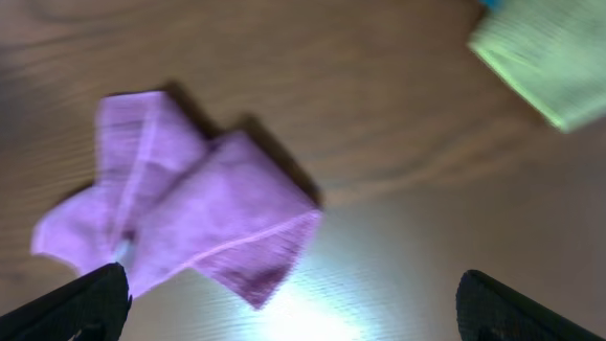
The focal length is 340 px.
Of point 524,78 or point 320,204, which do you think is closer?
point 524,78

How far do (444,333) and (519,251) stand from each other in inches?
3.56

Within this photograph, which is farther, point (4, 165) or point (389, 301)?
point (4, 165)

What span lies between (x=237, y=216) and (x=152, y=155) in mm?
87

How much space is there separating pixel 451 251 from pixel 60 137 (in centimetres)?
36.5

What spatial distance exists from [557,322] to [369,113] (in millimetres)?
214

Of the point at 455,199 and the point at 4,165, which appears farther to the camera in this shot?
the point at 4,165

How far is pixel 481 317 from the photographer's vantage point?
8.5cm

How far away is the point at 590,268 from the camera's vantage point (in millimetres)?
262

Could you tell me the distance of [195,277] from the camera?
314mm

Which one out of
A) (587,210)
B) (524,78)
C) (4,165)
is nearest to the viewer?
(524,78)

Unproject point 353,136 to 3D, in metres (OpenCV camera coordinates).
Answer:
(0.040, -0.027, 0.273)

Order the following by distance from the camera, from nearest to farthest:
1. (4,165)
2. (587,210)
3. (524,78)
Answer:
1. (524,78)
2. (587,210)
3. (4,165)

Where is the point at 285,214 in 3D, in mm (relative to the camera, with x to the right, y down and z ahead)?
(-14, 34, 262)

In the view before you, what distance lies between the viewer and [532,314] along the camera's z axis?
7.0 cm

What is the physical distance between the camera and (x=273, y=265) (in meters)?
0.292

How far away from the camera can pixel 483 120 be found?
0.257 metres

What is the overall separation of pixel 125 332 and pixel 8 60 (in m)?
0.288

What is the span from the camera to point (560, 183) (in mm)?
256

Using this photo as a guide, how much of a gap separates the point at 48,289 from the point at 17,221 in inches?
3.06

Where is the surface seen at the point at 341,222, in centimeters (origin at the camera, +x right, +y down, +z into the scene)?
(3.2, 4.3, 28.5)

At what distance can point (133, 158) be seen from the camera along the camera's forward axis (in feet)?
0.963

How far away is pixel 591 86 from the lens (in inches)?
8.91
